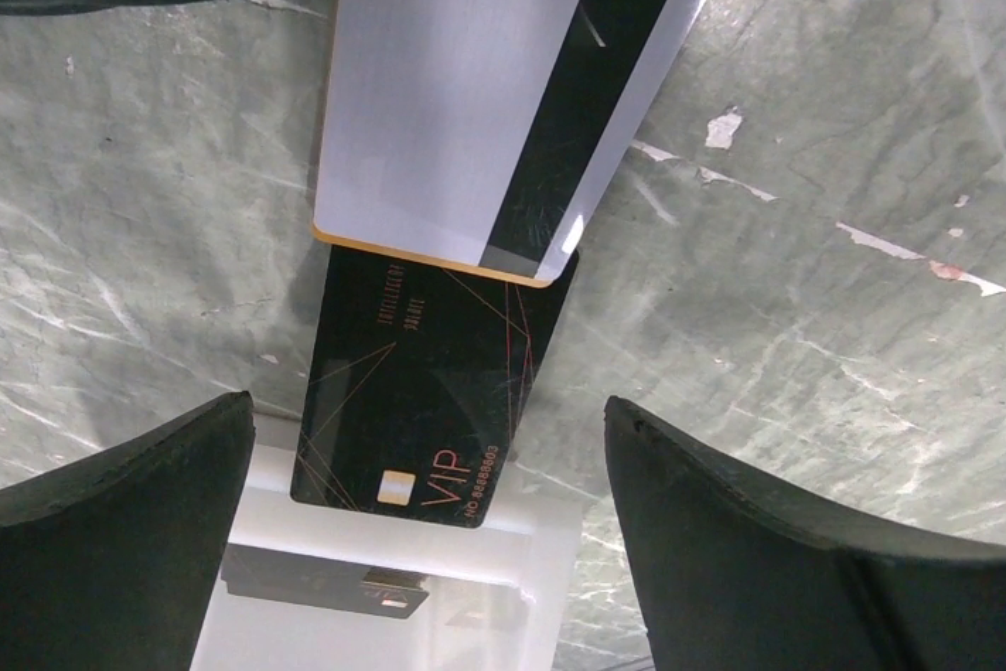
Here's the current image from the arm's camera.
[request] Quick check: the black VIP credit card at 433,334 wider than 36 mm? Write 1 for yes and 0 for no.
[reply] 1
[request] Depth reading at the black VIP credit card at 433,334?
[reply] roughly 144 mm
